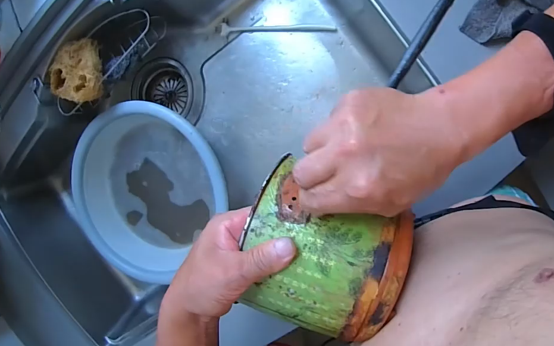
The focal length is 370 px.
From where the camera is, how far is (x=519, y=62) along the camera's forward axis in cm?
20.8

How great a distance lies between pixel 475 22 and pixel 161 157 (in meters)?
0.576

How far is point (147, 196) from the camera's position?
0.706m

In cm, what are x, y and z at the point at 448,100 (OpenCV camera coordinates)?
(11.8, -4.9, 23.1)

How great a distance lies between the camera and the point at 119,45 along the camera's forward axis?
1.975 feet

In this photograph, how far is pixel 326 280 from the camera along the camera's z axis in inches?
11.58

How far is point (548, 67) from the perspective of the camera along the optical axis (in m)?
0.195

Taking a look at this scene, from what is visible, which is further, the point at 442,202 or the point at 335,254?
the point at 442,202

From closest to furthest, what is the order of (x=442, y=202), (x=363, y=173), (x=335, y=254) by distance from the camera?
(x=363, y=173) → (x=335, y=254) → (x=442, y=202)

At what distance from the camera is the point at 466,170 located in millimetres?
409

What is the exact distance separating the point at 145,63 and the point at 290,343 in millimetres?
1306

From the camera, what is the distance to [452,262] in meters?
0.281

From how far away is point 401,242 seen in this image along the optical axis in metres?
0.294

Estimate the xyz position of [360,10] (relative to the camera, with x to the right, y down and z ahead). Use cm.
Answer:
(13.9, -28.1, 57.8)

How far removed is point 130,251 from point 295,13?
0.563 metres

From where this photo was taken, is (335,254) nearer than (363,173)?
No

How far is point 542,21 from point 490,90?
0.072 metres

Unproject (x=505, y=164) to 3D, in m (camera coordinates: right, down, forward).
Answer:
(0.291, -0.004, 0.406)

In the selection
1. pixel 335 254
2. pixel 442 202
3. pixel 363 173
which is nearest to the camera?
pixel 363 173

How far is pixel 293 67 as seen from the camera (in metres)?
0.643

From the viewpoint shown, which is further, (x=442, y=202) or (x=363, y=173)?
(x=442, y=202)

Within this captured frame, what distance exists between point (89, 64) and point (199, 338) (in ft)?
1.399

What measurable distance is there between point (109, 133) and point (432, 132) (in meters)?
0.618
